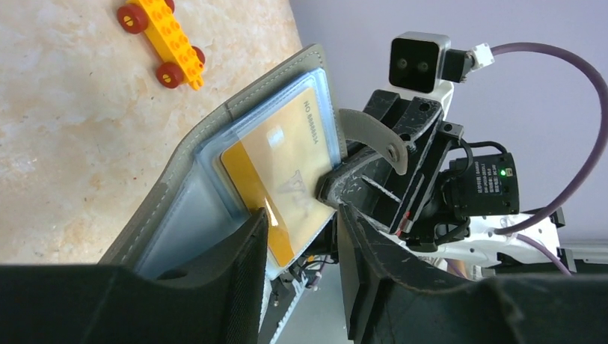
[INFO] point (129, 52) distance to camera: 0.335 m
[INFO] sensor-to-point (387, 48) distance: 0.682 m
[INFO] viewer distance to point (151, 96): 0.353 m
[INFO] distance camera to point (451, 201): 0.298 m
[INFO] camera depth of point (326, 303): 0.674 m
[INFO] range to point (601, 65): 0.551 m
[INFO] point (91, 66) z-depth: 0.299 m
